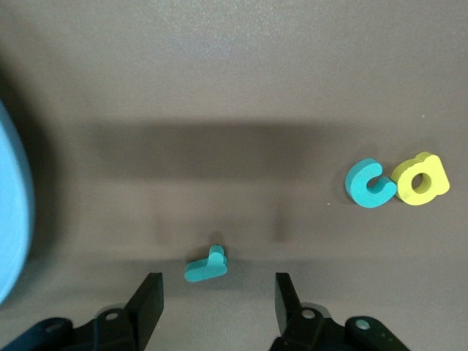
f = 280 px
If the yellow letter were picked up and set down at the blue plate at pixel x=17, y=194, which way would it have moved across the image: left or right?
[1] right [2] left
[2] left
Is the yellow letter narrow enough for gripper fingers that max out at 1.1 cm?
[1] Yes [2] No
[2] No
